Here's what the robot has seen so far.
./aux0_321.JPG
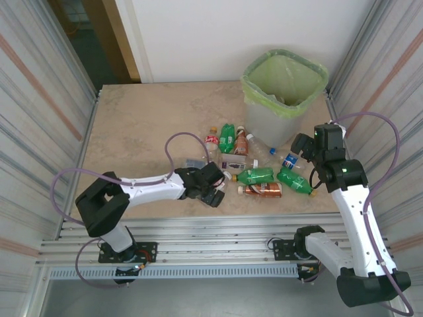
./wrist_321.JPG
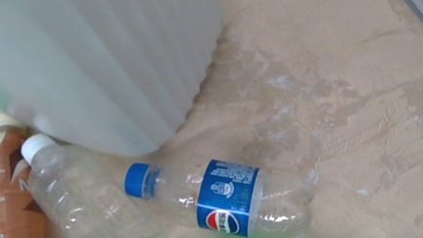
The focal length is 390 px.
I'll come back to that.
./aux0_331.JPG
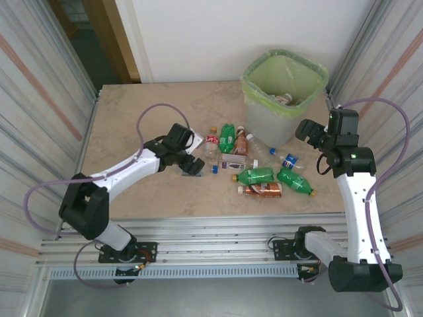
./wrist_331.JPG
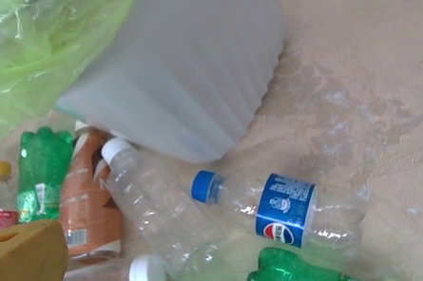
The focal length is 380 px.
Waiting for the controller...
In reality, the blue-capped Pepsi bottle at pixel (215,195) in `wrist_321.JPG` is 2.1 inches wide.
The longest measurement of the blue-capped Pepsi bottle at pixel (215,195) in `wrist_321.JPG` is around 6.1 inches.
